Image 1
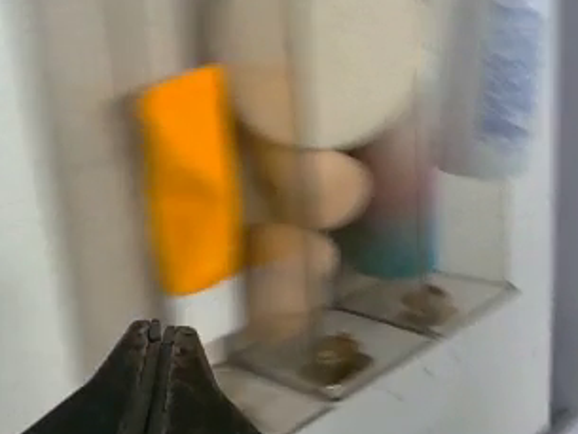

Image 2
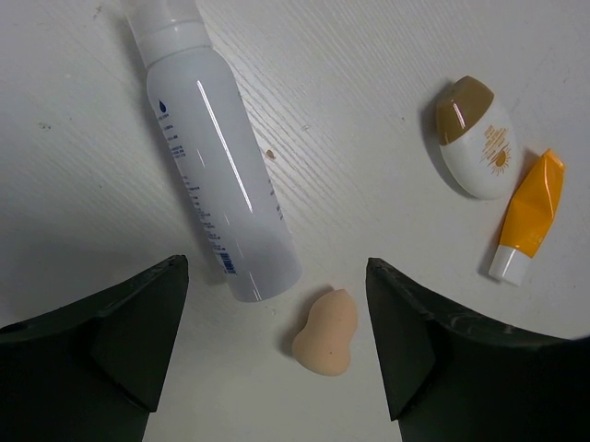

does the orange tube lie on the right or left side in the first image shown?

left

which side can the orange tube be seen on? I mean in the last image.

right

